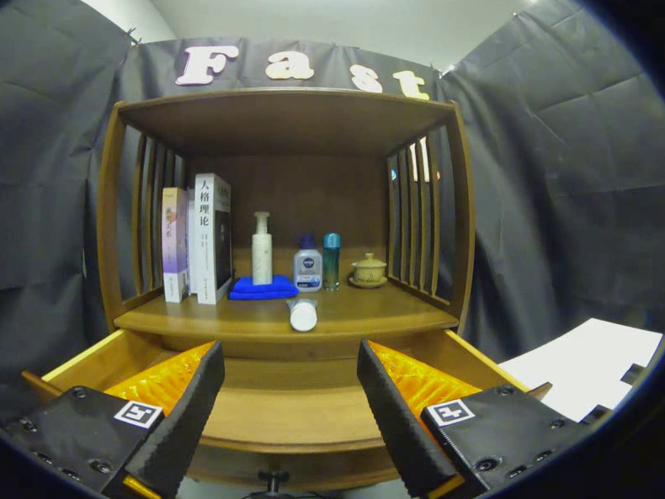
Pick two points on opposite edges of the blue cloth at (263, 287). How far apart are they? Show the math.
Physical size ≈ 12.5 cm
Opposite edges: (232, 289), (295, 286)
Size in pixels = sqrt((295 - 232)^2 + (289 - 286)^2) = 63 px
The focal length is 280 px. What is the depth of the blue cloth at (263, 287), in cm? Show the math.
Distance = focal length * physical size / size in pixels = 280 * 12.5 / 63 = 55.6 cm
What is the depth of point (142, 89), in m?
0.98
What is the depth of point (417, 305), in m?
0.45
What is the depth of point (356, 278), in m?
0.62
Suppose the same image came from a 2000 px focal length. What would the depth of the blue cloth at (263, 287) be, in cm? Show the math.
Distance = focal length * physical size / size in pixels = 2000 * 12.5 / 63 = 396.8 cm
